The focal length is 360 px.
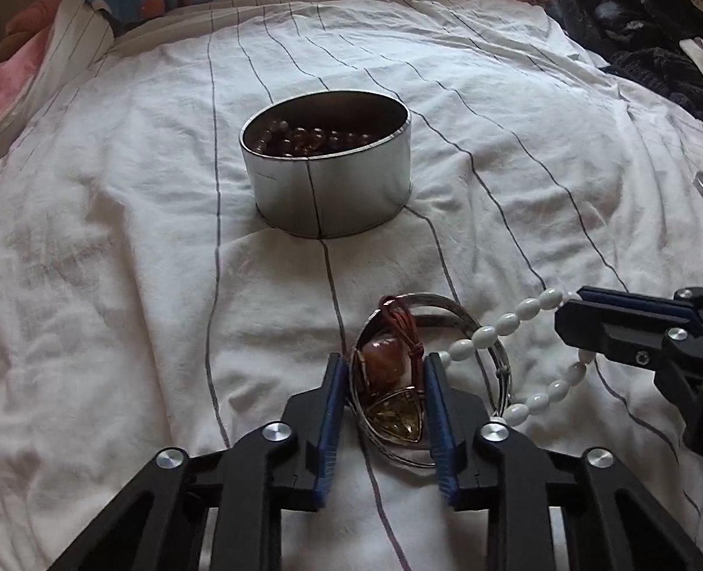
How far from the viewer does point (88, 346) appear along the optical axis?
0.403ft

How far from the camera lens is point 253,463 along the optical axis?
67 millimetres

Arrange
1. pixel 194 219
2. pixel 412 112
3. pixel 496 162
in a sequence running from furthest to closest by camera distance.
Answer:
1. pixel 412 112
2. pixel 496 162
3. pixel 194 219

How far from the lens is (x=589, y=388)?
0.120 metres

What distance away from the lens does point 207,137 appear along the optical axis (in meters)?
0.245

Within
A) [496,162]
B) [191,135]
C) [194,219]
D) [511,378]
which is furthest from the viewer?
[191,135]

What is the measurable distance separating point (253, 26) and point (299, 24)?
95mm

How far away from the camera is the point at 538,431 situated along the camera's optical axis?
0.112 meters

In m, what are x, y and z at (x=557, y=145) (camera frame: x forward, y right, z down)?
(0.227, 0.157, -0.108)

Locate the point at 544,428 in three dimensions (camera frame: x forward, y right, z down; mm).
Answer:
(112, 71, 54)

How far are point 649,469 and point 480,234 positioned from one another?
5.48 inches

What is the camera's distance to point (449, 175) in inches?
7.75

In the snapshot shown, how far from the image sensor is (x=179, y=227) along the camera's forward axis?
0.169m

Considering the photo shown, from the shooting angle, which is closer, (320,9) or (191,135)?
(191,135)

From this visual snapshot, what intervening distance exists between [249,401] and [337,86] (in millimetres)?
296

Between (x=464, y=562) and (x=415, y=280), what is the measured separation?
0.116 meters

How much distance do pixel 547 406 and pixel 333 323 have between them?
90 millimetres

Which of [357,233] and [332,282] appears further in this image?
[357,233]

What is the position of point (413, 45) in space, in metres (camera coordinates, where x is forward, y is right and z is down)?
(0.469, 0.091, -0.379)

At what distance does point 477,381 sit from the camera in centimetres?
12.7

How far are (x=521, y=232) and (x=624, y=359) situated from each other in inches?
4.19

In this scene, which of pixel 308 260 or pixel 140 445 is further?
pixel 308 260

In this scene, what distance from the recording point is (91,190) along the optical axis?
0.179 m
